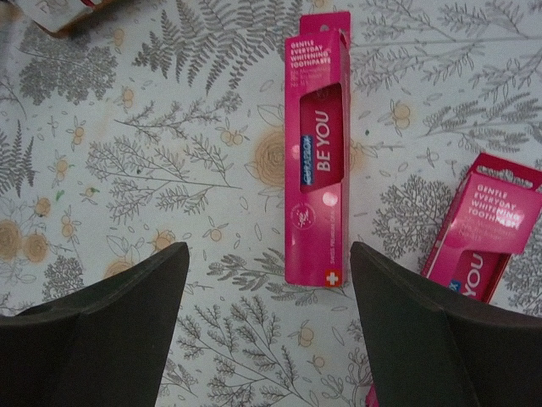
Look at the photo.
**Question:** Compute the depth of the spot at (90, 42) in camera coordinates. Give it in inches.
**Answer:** 12.1

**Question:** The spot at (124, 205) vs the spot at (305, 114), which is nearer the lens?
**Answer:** spot at (305, 114)

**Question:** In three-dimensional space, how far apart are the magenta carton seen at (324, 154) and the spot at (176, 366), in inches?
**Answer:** 7.9

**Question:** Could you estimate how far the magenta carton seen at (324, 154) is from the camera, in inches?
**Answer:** 7.8

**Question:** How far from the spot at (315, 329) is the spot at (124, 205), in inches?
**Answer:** 7.4

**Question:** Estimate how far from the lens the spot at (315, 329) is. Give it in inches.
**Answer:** 9.1

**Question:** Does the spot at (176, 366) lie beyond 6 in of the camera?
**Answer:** Yes.

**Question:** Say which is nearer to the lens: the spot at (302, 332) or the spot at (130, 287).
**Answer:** spot at (130, 287)

